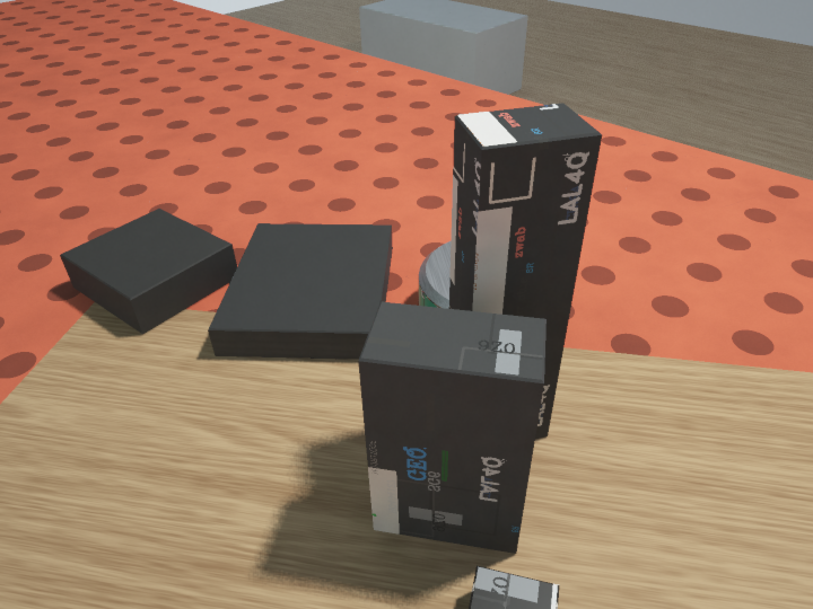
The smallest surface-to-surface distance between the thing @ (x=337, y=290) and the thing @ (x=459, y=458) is 74 mm.
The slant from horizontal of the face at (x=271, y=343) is 90°.
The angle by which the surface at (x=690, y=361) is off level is 1°.
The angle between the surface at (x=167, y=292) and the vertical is 0°.
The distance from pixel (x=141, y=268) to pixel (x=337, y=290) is 120 mm.
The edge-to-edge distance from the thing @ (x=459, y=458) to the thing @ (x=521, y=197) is 14 mm.
